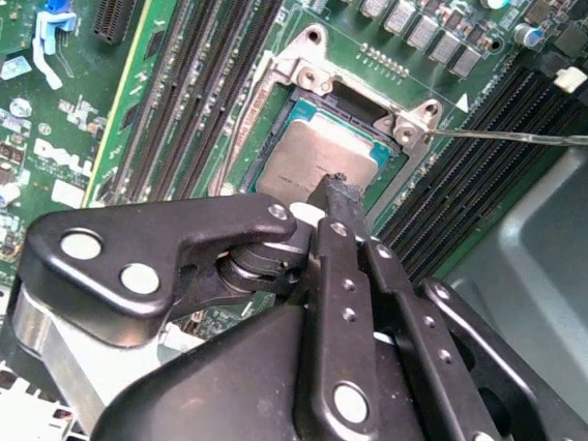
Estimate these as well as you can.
Query: distance from camera to the spot at pixel (217, 141)? Round it.
Result: 0.18 m.
Query: dist the spot at pixel (311, 225) to the spot at pixel (477, 145)? Round it.
Result: 0.09 m.
Query: Camera-to-spot at pixel (477, 145) range? Round it.
Result: 0.17 m.
Query: how far away is the spot at pixel (539, 270) from the spot at pixel (450, 245)
Round it.
Result: 0.04 m.
